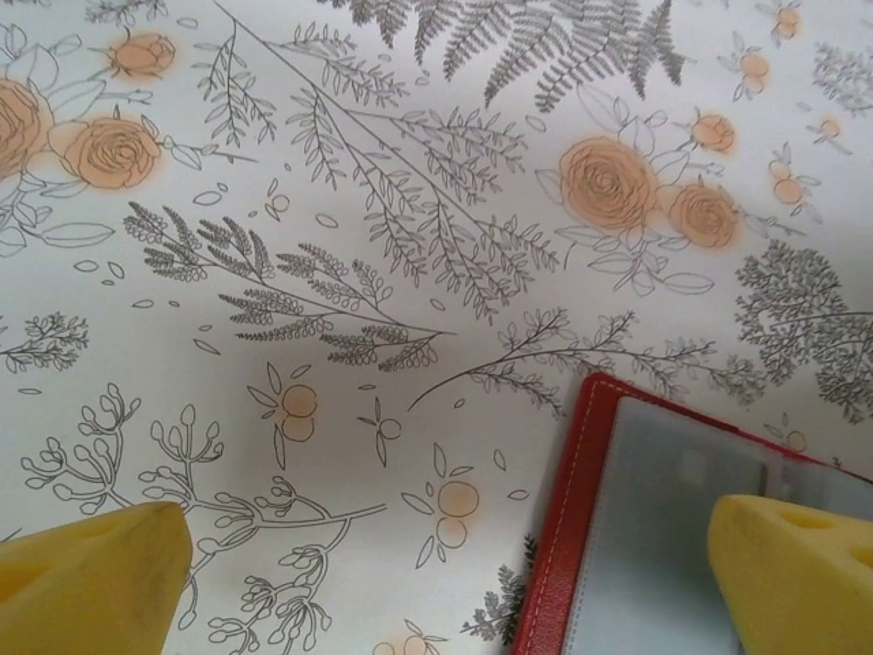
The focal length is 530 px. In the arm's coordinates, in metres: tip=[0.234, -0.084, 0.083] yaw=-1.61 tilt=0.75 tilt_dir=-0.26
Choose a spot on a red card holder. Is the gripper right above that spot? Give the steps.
Red card holder: pixel (543, 620)
Spot straight below the gripper: (403, 505)
Error right in the picture: about 0.040 m
Error up in the picture: about -0.032 m
Picture right, in the arm's axes = (cos(yaw), sin(yaw)) = (cos(-1.61), sin(-1.61)) = (-0.039, -0.999)
Picture up, in the arm's axes = (-sin(yaw), cos(yaw)) = (0.999, -0.039)
Move = error right * picture right + error up * picture up = 0.040 * (-0.039, -0.999) + (-0.032) * (0.999, -0.039) = (-0.034, -0.039) m
New position = tip + move = (0.234, -0.084) + (-0.034, -0.039) = (0.200, -0.123) m
Distance to move = sqrt((-0.034)^2 + (-0.039)^2) = 0.052 m
Lined up (within 0.02 m)? 0.052 >= 0.02, so no
